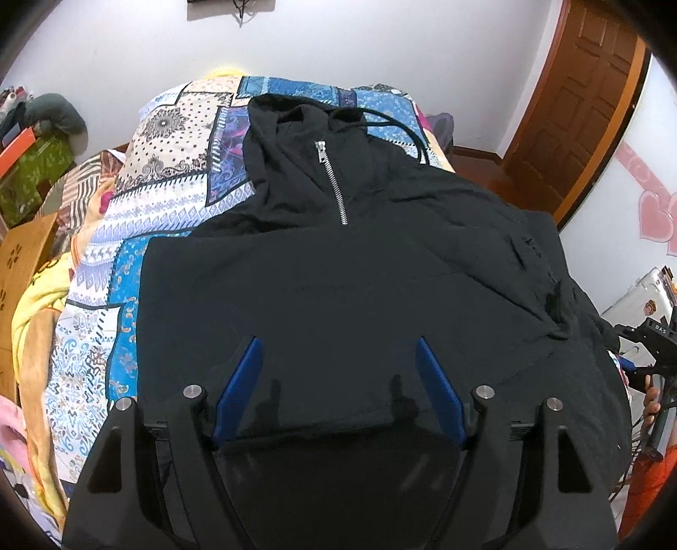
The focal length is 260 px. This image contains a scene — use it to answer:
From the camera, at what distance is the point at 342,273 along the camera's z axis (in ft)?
0.797

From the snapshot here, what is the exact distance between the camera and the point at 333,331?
0.684 feet

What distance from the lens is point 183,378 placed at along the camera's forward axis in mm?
179

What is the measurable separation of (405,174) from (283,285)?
7.44 inches

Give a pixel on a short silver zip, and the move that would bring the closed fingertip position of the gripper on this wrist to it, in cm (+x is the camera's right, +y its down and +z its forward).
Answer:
[332, 181], offset (-0.8, -14.1, 15.7)

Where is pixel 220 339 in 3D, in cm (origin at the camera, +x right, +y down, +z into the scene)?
(-10.2, 5.6, 20.2)

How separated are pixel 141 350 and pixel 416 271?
280 millimetres

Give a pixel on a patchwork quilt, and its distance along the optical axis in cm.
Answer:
(178, 189), 35.5 cm

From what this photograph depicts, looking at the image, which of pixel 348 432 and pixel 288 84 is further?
pixel 288 84

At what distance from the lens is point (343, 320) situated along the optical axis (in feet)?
0.705

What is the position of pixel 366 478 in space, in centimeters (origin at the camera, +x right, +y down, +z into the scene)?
(1.8, 13.2, 12.9)

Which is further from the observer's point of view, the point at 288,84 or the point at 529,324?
the point at 288,84

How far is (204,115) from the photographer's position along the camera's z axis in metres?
0.406

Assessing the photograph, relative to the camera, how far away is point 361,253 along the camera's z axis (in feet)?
0.833

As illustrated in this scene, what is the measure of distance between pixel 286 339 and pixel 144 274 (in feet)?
0.626

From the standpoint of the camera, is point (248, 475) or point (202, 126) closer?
point (248, 475)

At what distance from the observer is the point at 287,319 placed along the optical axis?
0.215 m

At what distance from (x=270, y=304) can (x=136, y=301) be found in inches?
7.71

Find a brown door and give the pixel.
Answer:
[593, 105]

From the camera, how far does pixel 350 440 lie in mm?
150

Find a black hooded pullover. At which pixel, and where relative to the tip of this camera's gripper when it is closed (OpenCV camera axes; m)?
(339,274), offset (0.001, -0.034, 0.113)
